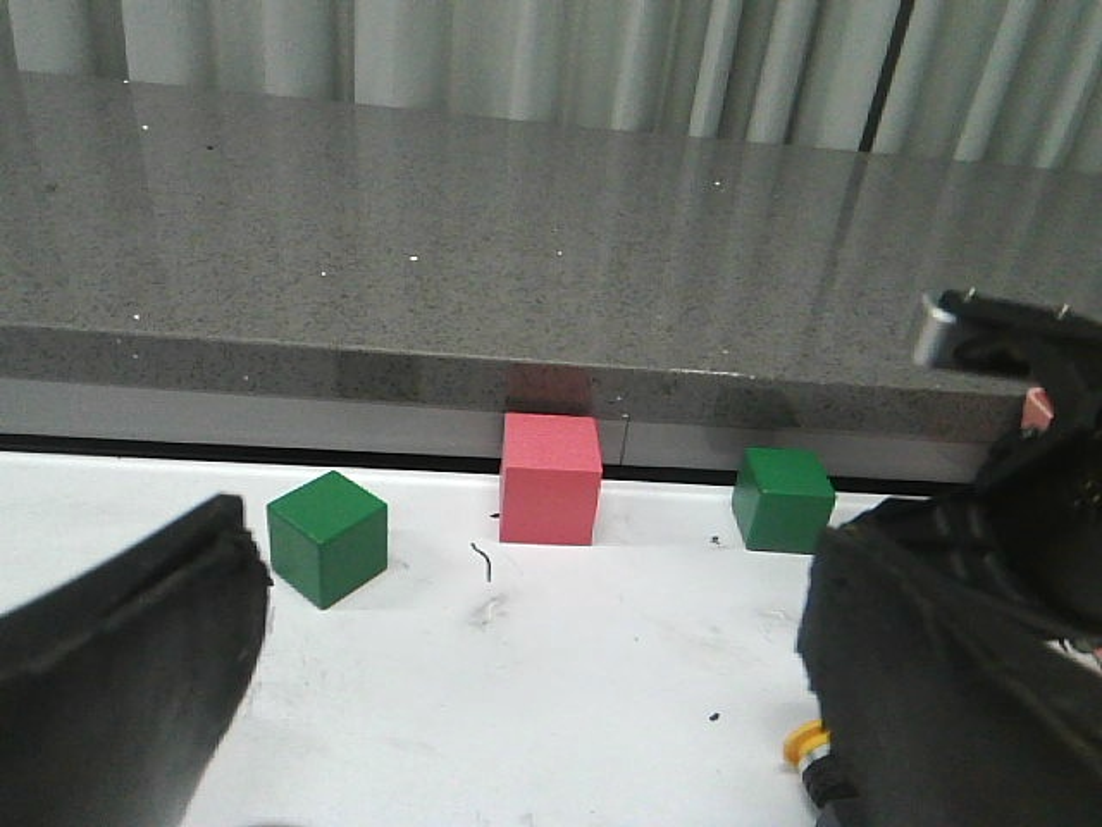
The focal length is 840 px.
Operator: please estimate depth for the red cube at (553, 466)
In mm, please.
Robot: 509 millimeters
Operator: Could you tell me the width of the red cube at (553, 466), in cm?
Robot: 6.0 centimeters
